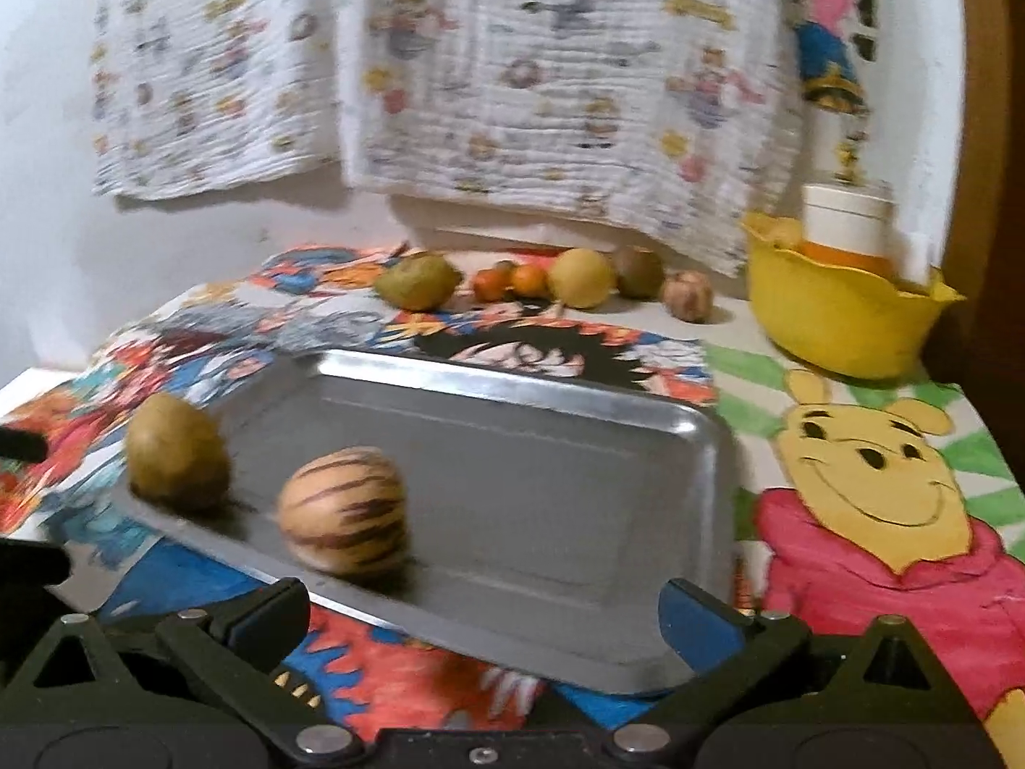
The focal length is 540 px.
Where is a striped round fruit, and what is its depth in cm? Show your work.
Location: (342, 507)
Endpoints: (277, 515), (404, 510)
Size in the image = √((404 − 277)² + (515 − 510)²) = 127 px
True size ≈ 4.8 cm
Depth = focal length × true size / size in the image = 540 × 4.8 / 127 = 20.4 cm
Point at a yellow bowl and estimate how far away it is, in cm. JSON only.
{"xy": [845, 321], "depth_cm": 33.7}
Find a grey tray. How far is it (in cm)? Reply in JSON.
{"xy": [556, 501], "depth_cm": 25.9}
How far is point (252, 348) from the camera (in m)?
0.404
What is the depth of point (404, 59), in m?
0.441
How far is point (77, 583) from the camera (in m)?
0.201
